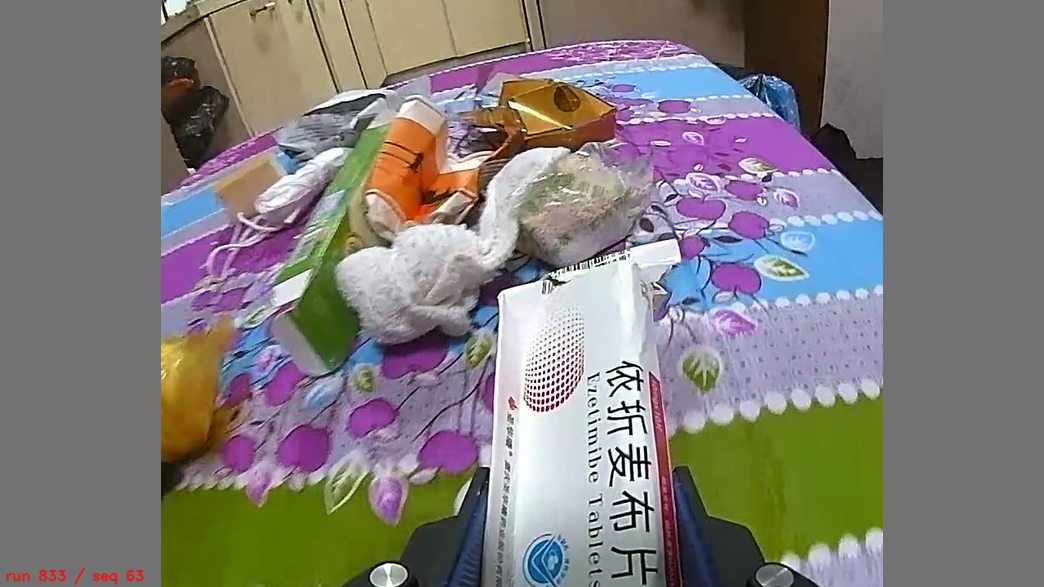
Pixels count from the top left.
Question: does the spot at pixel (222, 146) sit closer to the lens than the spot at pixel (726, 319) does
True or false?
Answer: False.

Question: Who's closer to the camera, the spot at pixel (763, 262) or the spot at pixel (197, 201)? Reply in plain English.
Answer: The spot at pixel (763, 262), it seems.

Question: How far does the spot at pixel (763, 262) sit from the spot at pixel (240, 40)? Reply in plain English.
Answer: Roughly 1515 mm.

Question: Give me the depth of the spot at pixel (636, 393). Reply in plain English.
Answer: It's roughly 108 mm from the lens.

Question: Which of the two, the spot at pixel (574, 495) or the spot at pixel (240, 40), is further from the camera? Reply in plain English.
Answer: The spot at pixel (240, 40) is the farther one.

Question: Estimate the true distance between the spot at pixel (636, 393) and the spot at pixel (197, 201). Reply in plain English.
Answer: About 472 mm, straight-line.

